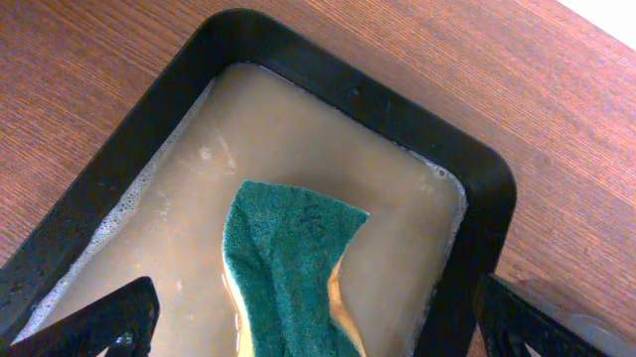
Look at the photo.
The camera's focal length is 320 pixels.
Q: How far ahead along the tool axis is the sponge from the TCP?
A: 5.9 centimeters or so.
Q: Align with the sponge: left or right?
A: Confirmed: left.
